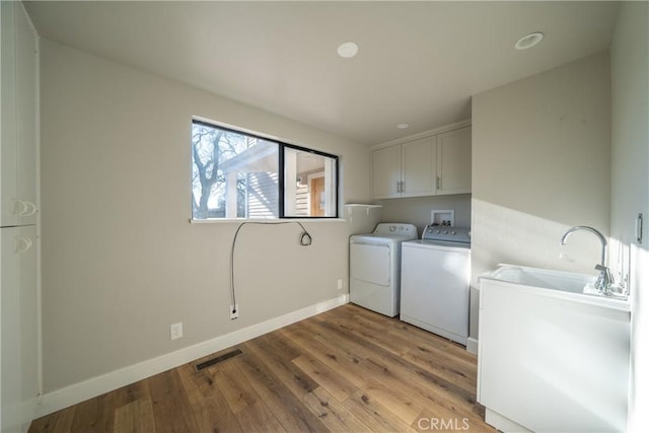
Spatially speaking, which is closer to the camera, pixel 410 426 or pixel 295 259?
pixel 410 426

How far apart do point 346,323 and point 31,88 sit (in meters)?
3.07

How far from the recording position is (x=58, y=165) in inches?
57.1

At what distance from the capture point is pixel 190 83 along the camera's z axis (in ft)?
6.32

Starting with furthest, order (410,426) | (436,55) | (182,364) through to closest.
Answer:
(182,364) → (436,55) → (410,426)

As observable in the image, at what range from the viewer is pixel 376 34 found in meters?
1.39

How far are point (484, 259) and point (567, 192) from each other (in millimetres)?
761

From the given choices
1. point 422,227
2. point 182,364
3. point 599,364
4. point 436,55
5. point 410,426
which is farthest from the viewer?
point 422,227

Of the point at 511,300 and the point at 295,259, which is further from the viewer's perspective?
the point at 295,259

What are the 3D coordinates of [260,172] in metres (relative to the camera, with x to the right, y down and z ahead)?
(-0.71, -0.48, 2.52)

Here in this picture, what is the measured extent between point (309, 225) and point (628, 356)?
242 cm

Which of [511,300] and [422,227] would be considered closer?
[511,300]

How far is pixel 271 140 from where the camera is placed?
8.45ft

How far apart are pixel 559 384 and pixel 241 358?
2.12 m

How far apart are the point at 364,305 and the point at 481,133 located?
2.38 meters

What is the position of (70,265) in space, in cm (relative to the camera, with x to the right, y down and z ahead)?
(-166, 32, 148)

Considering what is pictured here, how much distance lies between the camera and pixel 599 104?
1553 mm

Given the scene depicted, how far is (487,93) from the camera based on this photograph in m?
2.03

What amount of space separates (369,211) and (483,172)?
175 cm

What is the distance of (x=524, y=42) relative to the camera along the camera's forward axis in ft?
4.81

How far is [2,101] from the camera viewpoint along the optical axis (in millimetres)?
983

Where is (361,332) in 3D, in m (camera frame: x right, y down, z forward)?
(0.40, 1.24, 2.44)

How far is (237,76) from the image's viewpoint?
1.82 meters
